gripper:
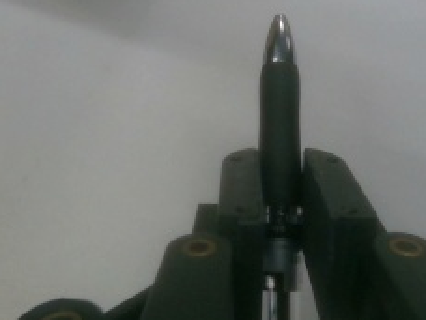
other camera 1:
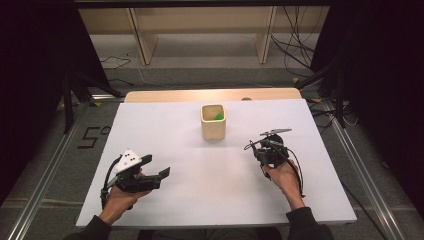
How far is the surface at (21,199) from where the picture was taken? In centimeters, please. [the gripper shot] 17.6 cm
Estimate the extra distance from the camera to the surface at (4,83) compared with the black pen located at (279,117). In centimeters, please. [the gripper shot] 10.7 cm
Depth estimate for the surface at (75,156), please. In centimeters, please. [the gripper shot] 17.9 cm
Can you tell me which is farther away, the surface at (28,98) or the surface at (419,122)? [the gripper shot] the surface at (28,98)
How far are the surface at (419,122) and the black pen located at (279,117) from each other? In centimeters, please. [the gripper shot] 10.0 cm
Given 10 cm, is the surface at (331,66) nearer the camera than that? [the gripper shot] no
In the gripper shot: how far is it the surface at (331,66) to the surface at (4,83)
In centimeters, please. 15.2 cm
